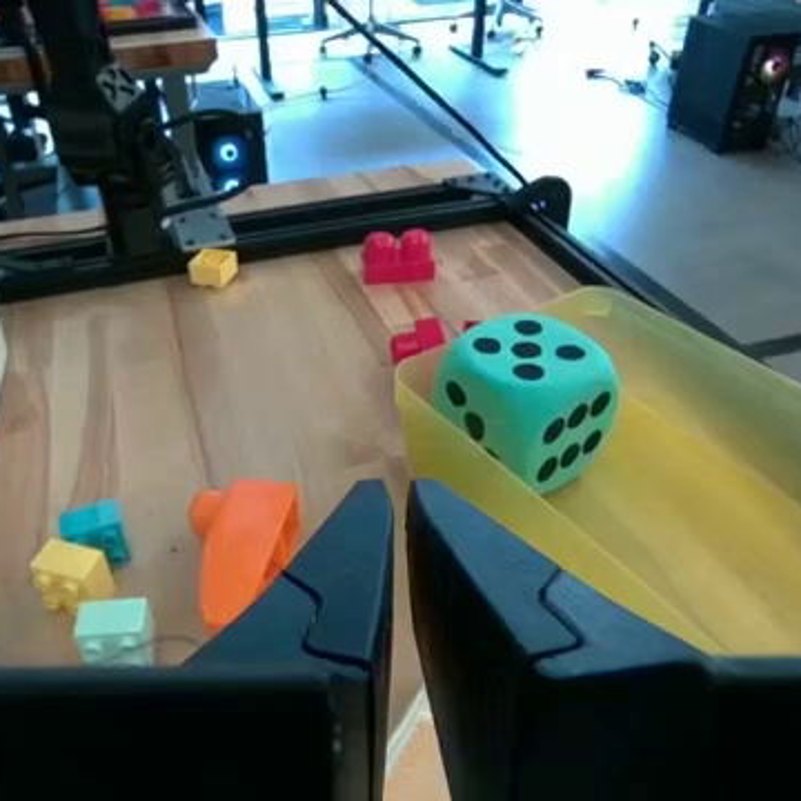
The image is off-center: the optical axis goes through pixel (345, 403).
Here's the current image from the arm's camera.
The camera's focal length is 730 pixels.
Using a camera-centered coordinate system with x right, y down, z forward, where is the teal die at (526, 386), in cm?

9.8, -0.6, 38.5

